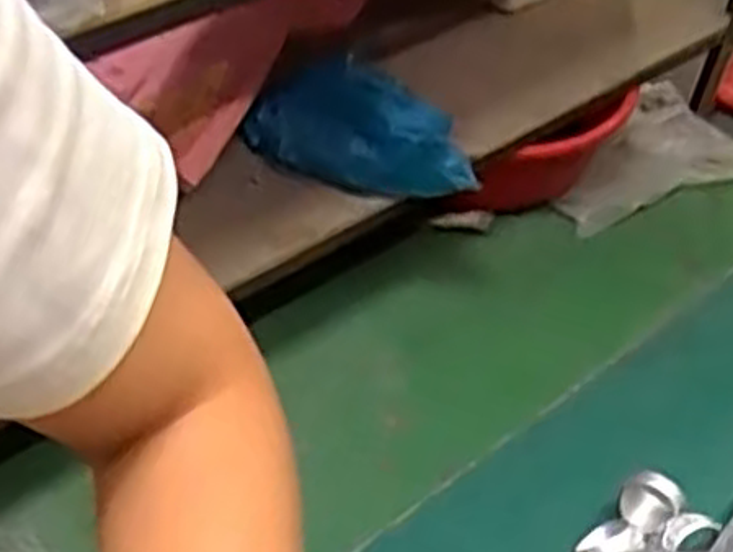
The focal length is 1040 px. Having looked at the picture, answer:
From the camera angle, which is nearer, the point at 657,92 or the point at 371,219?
the point at 371,219

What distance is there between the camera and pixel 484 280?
1471 mm

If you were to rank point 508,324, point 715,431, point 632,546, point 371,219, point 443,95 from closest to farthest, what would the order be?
point 632,546 → point 715,431 → point 371,219 → point 508,324 → point 443,95

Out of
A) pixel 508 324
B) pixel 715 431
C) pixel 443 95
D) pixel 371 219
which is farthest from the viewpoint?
pixel 443 95

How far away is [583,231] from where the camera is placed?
1529 mm

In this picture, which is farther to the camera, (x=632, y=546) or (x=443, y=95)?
(x=443, y=95)

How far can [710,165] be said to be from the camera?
1.63m

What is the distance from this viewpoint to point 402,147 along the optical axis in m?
1.24

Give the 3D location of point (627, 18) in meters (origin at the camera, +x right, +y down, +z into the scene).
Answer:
(0.360, -0.351, 1.517)

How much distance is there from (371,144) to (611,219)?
0.43 meters

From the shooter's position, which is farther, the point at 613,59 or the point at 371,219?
the point at 613,59

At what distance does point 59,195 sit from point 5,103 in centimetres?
2.7

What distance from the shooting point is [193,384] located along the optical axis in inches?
13.17

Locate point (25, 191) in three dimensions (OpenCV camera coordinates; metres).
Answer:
(-0.085, -0.021, 0.258)

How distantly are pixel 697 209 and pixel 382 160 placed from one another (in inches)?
22.46

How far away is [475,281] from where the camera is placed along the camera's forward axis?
4.833 feet

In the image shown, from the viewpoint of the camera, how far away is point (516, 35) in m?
1.51

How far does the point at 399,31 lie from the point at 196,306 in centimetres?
128.4

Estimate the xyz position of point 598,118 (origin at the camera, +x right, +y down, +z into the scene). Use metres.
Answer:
(0.297, -0.199, 1.394)

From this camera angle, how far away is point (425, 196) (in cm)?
126.3

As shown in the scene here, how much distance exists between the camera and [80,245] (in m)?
0.28

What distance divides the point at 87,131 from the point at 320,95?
1.04 metres
